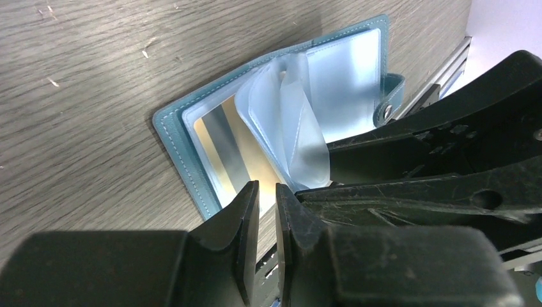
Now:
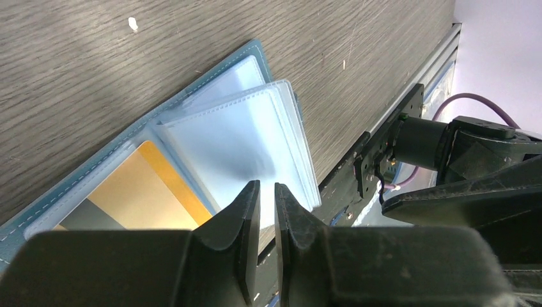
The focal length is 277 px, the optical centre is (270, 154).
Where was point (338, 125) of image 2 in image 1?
hidden
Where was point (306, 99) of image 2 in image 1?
hidden
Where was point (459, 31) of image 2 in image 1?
[469, 44]
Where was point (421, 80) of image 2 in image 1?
[438, 81]
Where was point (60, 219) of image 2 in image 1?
[204, 114]
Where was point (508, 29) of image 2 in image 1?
[514, 44]
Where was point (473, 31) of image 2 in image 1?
[482, 44]
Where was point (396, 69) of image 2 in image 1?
[421, 65]
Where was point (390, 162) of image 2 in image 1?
hidden
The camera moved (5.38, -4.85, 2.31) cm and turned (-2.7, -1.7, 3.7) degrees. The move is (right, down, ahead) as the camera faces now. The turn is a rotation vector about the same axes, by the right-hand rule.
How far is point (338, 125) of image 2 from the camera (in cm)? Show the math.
Same point in image 1: hidden, so can't triangulate
Estimated depth ≈ 27.6 cm
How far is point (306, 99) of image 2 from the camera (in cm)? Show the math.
Same point in image 1: hidden, so can't triangulate
Estimated depth ≈ 22.5 cm
